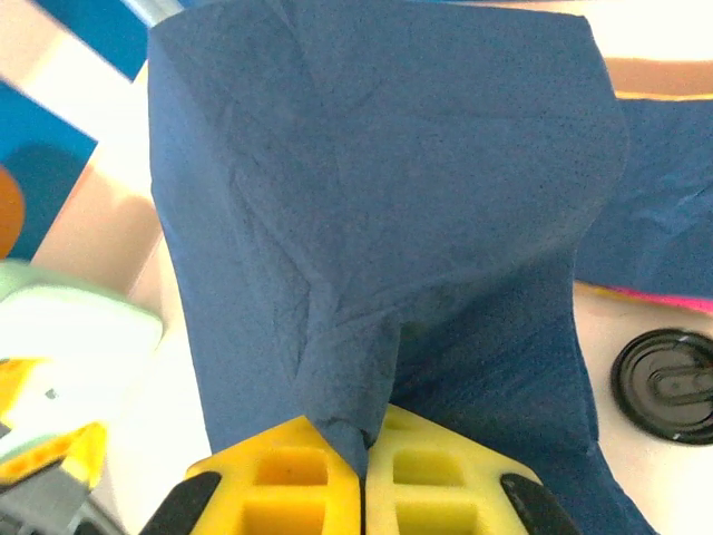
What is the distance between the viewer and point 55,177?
0.65 m

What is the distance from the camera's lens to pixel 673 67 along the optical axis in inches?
17.67

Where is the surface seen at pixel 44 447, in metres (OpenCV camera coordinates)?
(-0.201, 0.117, 0.281)

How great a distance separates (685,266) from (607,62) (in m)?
0.25

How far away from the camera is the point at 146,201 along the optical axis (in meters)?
0.79

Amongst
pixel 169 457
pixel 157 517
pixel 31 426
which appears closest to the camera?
pixel 157 517

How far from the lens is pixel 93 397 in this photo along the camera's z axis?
595 mm

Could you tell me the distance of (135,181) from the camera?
76.5 cm

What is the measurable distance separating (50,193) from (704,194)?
812mm

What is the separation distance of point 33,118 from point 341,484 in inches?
29.50

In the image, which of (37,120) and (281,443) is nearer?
(281,443)

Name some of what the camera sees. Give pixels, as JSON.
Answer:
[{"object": "dark blue napkin", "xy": [379, 201]}]

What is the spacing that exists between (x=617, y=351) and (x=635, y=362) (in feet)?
0.19

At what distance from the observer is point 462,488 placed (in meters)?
0.06

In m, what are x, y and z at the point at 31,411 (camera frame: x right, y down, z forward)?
(-0.266, 0.119, 0.357)

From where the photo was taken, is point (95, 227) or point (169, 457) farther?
point (95, 227)

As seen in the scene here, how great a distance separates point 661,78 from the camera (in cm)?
46.7

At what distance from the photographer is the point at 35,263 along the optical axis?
0.66 metres
